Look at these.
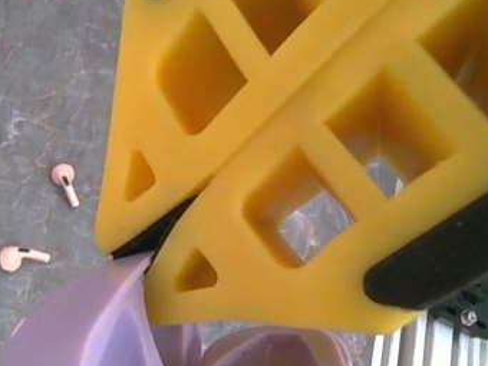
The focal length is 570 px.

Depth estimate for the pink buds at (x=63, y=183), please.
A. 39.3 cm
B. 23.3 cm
A.
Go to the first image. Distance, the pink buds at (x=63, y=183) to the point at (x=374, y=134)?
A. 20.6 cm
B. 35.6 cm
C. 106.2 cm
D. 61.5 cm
B.
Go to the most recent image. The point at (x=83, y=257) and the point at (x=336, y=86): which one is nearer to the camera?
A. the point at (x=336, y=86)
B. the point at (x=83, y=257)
A.
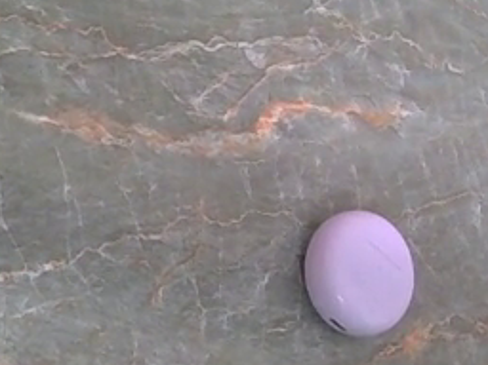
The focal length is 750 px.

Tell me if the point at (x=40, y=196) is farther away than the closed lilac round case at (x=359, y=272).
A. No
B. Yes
A.
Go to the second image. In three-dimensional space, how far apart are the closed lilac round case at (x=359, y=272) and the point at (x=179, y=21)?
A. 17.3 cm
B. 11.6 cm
B.
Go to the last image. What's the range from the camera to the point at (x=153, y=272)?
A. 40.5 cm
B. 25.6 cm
B.
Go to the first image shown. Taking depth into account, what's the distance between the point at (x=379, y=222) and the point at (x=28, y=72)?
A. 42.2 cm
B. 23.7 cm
A.
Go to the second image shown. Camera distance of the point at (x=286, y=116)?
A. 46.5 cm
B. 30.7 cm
B.
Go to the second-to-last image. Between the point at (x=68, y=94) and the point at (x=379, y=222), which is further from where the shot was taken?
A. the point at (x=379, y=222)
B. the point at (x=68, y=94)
B.
